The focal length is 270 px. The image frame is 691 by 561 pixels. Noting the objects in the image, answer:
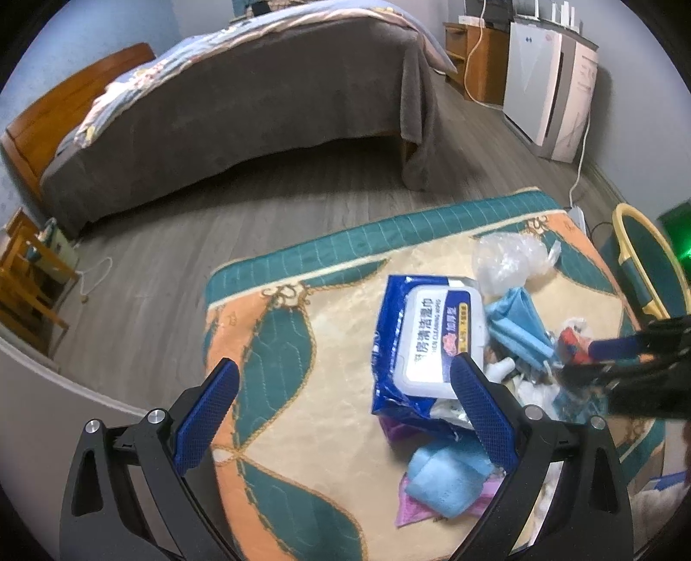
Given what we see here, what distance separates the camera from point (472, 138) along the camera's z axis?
2.828 feet

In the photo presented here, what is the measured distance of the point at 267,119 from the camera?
592 millimetres

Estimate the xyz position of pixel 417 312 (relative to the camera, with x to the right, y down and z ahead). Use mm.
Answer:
(56, 21, 202)

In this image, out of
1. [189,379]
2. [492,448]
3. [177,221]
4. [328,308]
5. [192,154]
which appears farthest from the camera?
[177,221]

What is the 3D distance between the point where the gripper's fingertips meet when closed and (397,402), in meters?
0.054

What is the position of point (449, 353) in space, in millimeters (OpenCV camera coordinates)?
(71, 47, 170)

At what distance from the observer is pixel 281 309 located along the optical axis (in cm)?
26.3

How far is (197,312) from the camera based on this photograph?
22.33 inches

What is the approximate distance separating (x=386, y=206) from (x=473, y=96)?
1.188 metres

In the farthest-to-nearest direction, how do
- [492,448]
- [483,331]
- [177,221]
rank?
1. [177,221]
2. [483,331]
3. [492,448]

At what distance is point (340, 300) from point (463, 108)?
138.6cm

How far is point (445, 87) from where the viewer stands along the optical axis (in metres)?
1.306

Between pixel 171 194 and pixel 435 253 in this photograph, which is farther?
pixel 171 194

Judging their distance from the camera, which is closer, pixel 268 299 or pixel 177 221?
pixel 268 299

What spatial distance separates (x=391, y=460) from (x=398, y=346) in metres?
0.097

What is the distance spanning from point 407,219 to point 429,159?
466 mm

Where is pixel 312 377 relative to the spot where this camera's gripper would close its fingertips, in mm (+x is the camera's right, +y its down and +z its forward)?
(-29, 48, 97)

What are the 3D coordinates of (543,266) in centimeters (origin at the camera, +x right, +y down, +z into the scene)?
(22.0, -2.1, 23.8)

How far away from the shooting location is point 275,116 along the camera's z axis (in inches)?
23.04

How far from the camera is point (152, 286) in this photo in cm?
63.6

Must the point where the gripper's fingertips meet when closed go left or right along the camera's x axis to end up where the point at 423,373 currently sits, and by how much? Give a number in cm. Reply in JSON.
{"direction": "right", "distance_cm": 5.3}

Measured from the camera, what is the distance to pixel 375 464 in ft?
0.589

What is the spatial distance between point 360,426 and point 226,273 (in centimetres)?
22.3

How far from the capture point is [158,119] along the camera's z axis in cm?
55.2

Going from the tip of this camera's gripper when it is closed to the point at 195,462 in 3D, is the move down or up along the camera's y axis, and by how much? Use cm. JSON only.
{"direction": "down", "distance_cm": 2.3}

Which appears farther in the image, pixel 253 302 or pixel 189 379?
pixel 189 379

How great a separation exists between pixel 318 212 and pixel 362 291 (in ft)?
1.558
